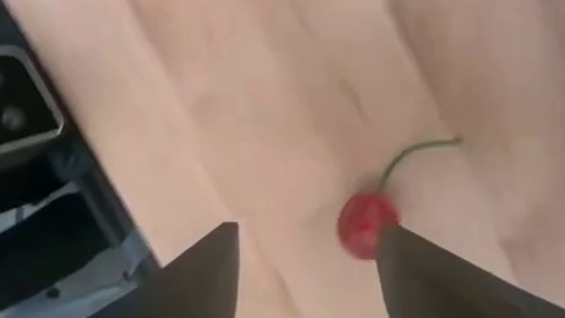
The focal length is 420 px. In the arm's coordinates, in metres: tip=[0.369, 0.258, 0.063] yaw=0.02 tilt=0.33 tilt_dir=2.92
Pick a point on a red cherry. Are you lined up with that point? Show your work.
Red cherry: at (366, 220)
Spot straight below the gripper: (354, 164)
Offset right in the picture ≈ 0.009 m
Offset up in the picture ≈ -0.017 m
Picture right, in the arm's axes = (cos(yaw), sin(yaw)) = (cos(0.02), sin(0.02)) = (1.000, 0.020)
Picture up, in the arm's axes = (-sin(yaw), cos(yaw)) = (-0.020, 1.000)
Move = offset right × picture right + offset up × picture up = 0.009 × (1.000, 0.020) + (-0.017) × (-0.020, 1.000) = (0.009, -0.017) m
Goal = tip + move = (0.369, 0.258) + (0.009, -0.017) = (0.378, 0.241) m
Length of the move = √(0.009² + (-0.017)²) = 0.019 m
Lined up (within 0.02 m)? 0.019 < 0.02, so yes
